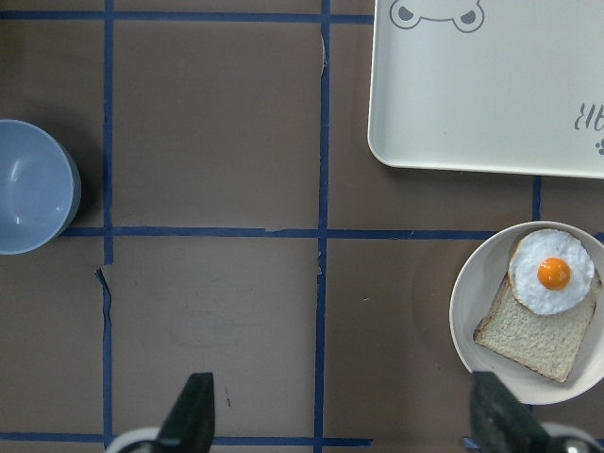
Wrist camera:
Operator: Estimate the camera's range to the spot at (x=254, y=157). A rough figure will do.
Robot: Approx. 19 inches
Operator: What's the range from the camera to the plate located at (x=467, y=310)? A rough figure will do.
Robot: Approx. 19 inches
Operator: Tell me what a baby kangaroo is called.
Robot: A baby kangaroo is called a joey.
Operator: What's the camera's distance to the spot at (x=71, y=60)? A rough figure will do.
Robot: Approx. 19 inches
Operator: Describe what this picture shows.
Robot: A blue bowl, a white tray with a cartoon drawing, and a round dish holding bread and a fried egg sit on a brown surface marked with blue lines, with gripper fingers visible at the bottom.
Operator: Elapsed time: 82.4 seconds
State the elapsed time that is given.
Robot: The elapsed time is 82.4 seconds.
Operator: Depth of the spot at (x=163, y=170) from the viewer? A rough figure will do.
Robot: Approx. 19 inches
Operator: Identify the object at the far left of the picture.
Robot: It is a light blue bowl.
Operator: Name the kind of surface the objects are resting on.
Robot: A brown surface with blue tape lines
